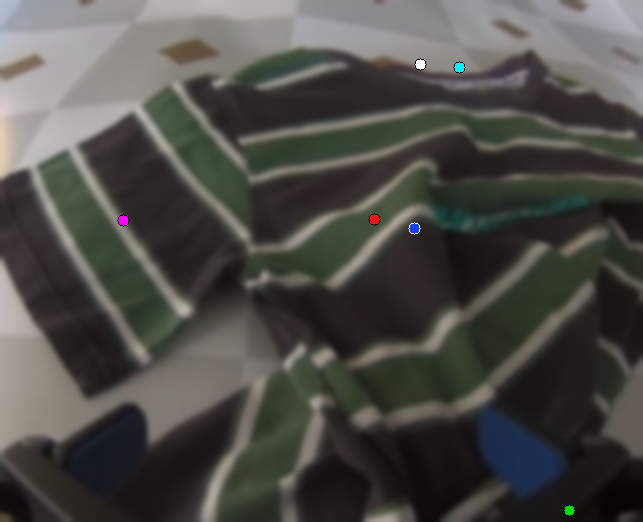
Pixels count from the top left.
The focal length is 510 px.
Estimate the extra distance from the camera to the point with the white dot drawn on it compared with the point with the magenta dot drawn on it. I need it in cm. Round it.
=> 17 centimetres.
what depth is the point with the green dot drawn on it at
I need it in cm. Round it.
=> 7 centimetres.
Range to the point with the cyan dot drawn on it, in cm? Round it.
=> 44 centimetres.
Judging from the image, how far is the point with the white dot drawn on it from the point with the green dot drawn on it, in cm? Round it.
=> 43 centimetres.
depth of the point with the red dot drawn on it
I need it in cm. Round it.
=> 25 centimetres.
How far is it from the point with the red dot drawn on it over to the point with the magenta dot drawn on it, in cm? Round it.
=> 14 centimetres.
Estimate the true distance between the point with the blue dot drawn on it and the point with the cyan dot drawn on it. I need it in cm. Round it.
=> 28 centimetres.
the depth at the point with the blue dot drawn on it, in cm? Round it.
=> 23 centimetres.
